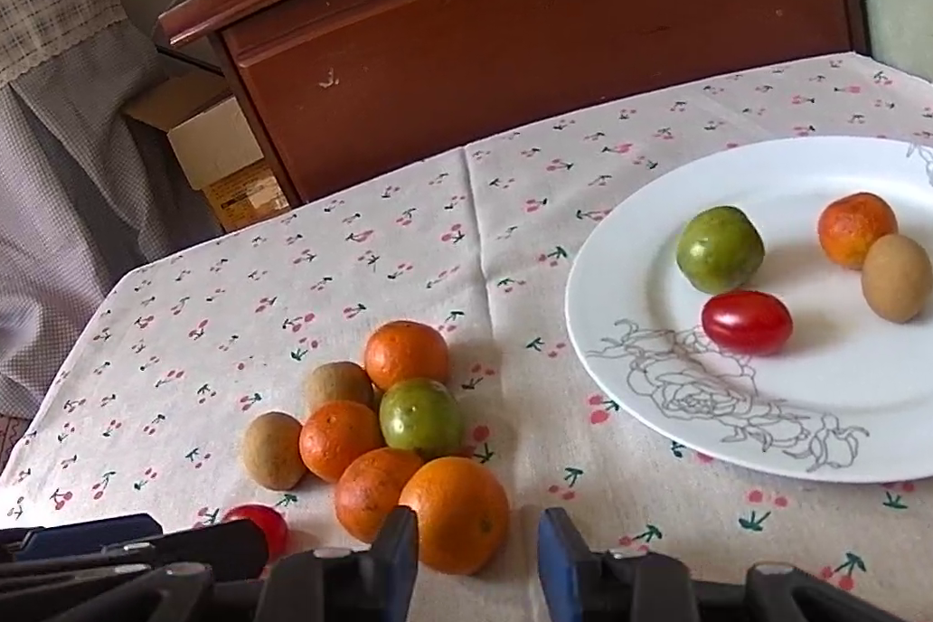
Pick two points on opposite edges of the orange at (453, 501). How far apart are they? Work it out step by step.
Real span ≈ 3.2 cm
Opposite edges: (438, 459), (479, 570)
Apparent span = √((479 − 438)² + (570 − 459)²) = 118 px
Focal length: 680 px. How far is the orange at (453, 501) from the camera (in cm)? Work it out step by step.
Depth = focal length × real span / apparent span = 680 × 3.2 / 118 = 18.4 cm
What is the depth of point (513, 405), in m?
0.235
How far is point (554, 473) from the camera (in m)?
0.205
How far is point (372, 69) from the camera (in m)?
0.422
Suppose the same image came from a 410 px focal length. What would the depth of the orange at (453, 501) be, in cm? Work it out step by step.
Depth = focal length × real span / apparent span = 410 × 3.2 / 118 = 11.1 cm
